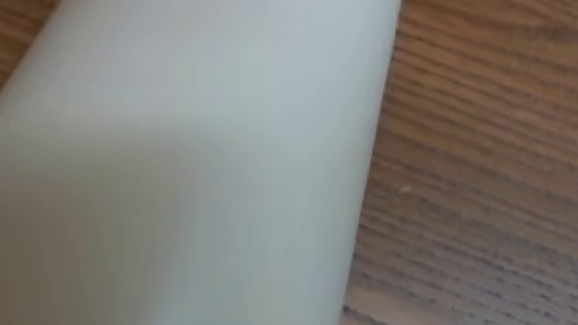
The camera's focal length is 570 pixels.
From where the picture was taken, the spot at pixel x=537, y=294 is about 0.18 metres away.
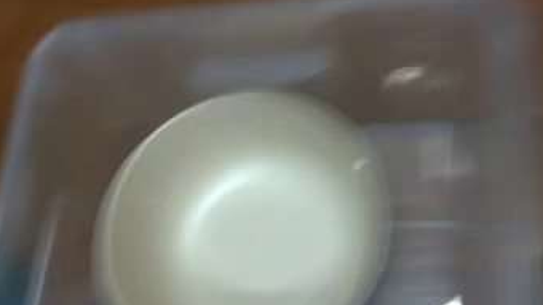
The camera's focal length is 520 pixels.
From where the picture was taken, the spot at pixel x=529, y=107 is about 0.37 metres away.
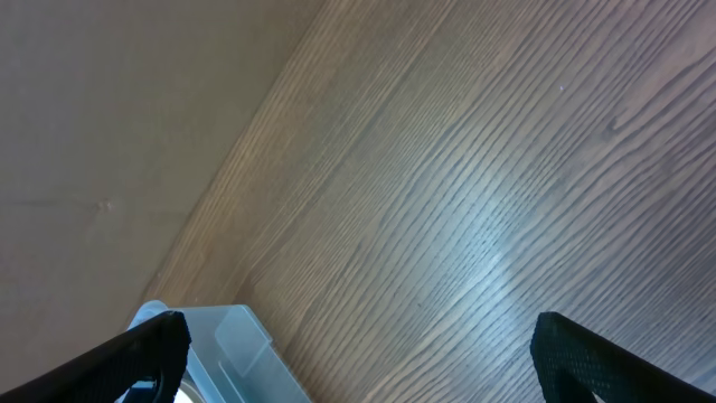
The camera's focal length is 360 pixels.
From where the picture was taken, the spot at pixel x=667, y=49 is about 0.30 metres away.
